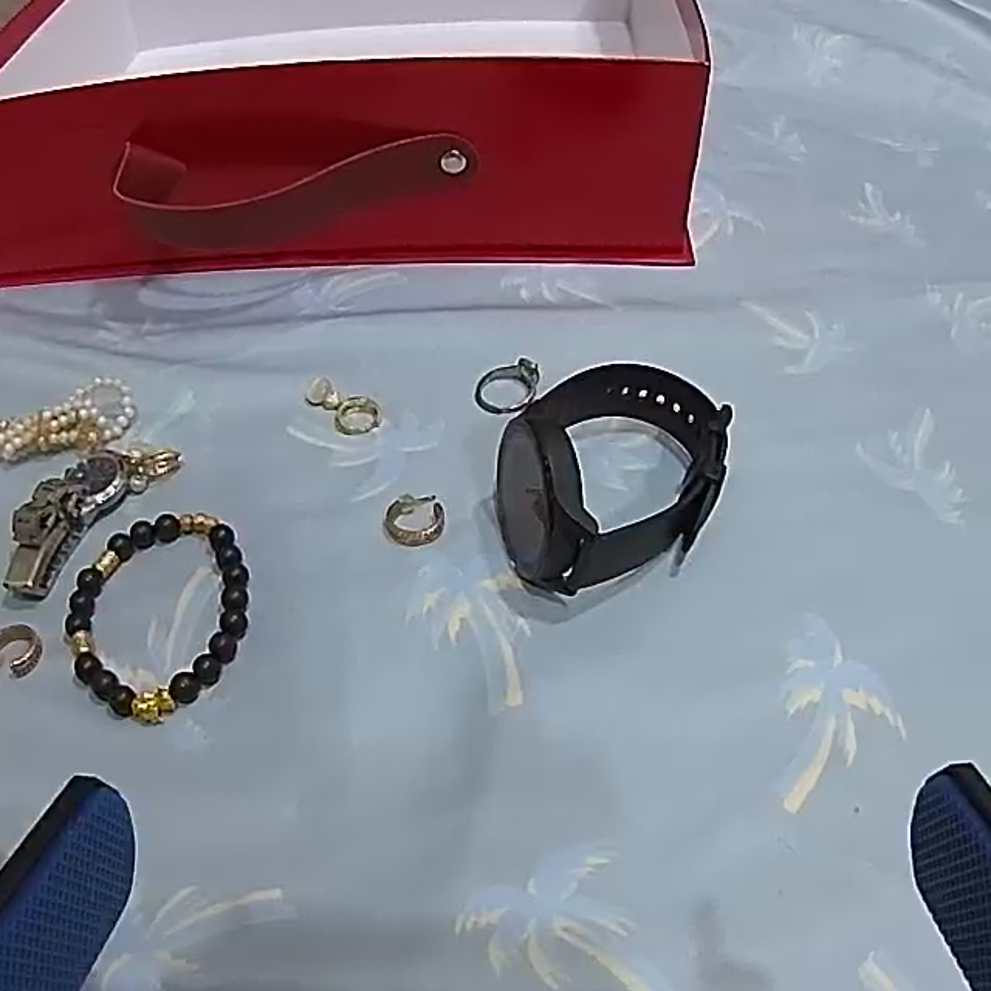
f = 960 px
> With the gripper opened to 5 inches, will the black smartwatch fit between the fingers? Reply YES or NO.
YES
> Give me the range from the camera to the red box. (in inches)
I'd say 12.7 inches.
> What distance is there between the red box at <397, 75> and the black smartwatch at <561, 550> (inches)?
The distance is about 7.6 inches.
